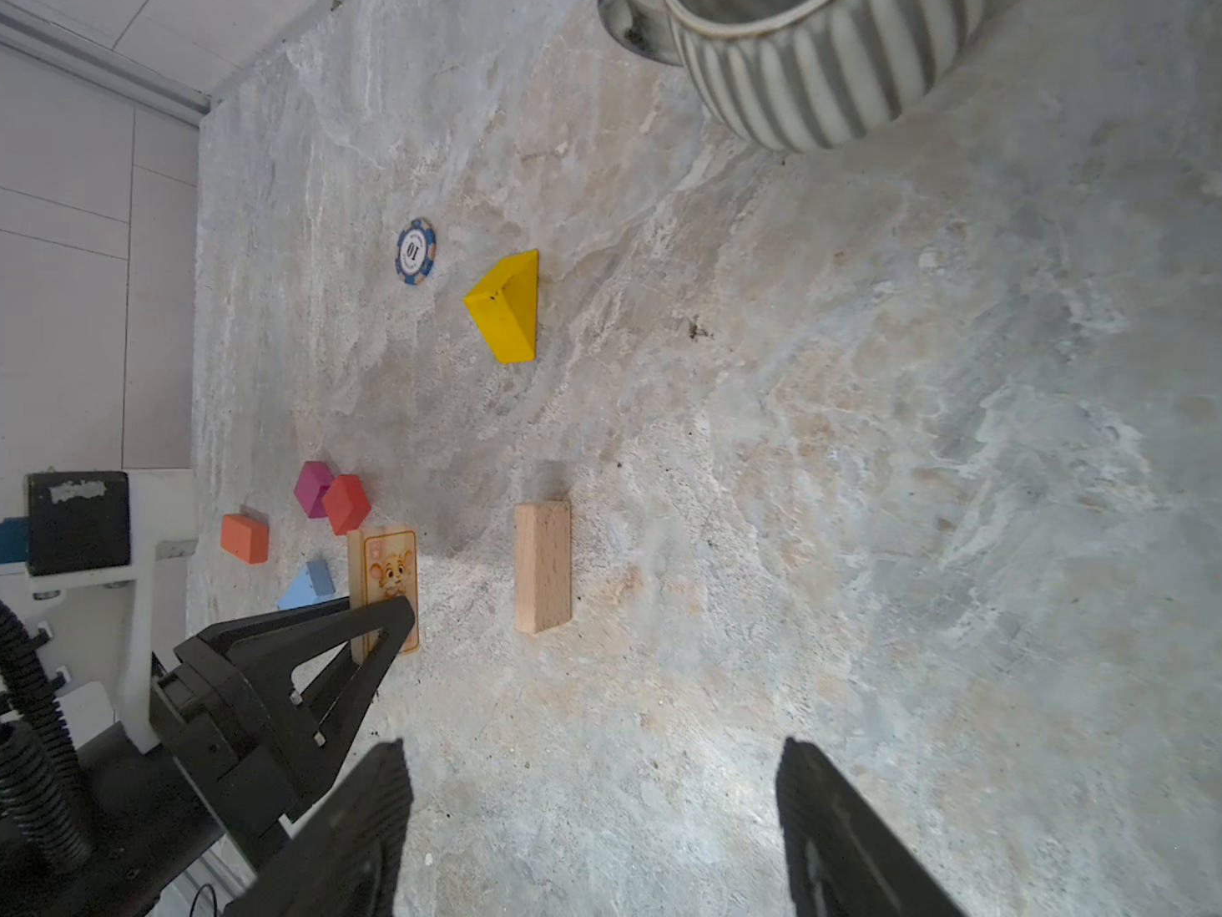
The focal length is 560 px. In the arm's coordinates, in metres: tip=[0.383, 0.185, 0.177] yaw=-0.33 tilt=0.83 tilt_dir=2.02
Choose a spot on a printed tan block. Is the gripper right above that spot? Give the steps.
Printed tan block: pixel (391, 569)
Where the gripper would land: (830, 619)
Error right in the image ~ -0.184 m
Error up in the image ~ 0.014 m
Image right, in the arm's axes = (cos(yaw), sin(yaw)) = (cos(-0.33), sin(-0.33)) = (0.946, -0.324)
Image up, in the arm's axes = (-sin(yaw), cos(yaw)) = (0.324, 0.946)
Move = error right * image right + error up * image up = -0.184 * (0.946, -0.324) + 0.014 * (0.324, 0.946) = (-0.170, 0.073) m
Goal = tip + move = (0.383, 0.185) + (-0.170, 0.073) = (0.213, 0.258) m
Distance to move = sqrt((-0.170)**2 + 0.073**2) = 0.185 m
Lined up (within 0.02 m)? 0.185 >= 0.02, so no
